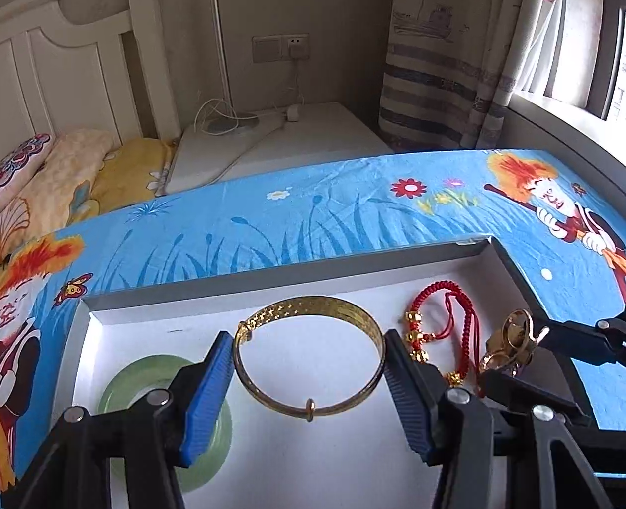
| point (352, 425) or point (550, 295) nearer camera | Point (352, 425). |
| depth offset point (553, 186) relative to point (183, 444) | 249mm. |
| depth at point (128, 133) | 790mm. |
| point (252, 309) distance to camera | 189mm. |
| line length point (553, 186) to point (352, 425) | 389mm. |
